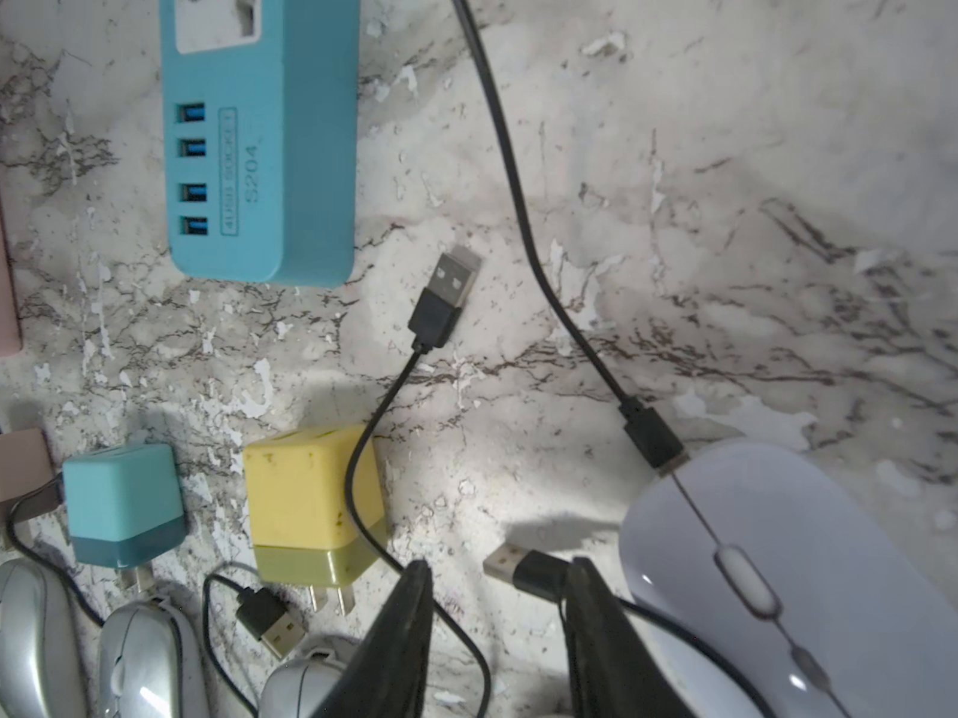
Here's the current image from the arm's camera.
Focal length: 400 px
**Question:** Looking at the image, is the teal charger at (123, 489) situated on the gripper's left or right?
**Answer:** Left

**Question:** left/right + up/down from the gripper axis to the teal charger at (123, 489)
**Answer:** Left 15.3 cm / down 3.3 cm

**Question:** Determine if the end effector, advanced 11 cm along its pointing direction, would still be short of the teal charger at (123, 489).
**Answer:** No

